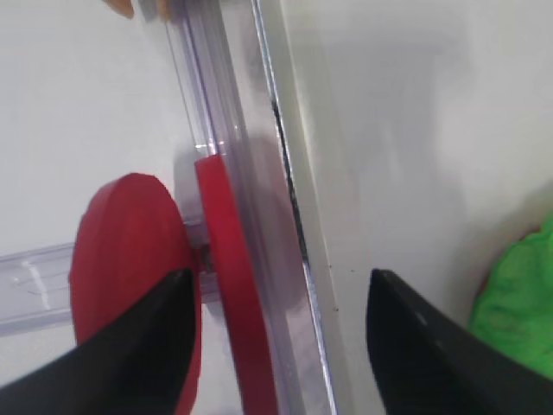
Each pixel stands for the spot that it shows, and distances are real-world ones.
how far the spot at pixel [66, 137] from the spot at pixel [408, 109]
0.141 m

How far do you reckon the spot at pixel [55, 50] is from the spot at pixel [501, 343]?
0.209 m

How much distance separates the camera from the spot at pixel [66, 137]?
0.177 m

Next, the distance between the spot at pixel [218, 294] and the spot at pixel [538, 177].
0.143 m

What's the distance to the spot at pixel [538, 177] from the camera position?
0.174 m

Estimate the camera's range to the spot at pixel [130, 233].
0.119 m

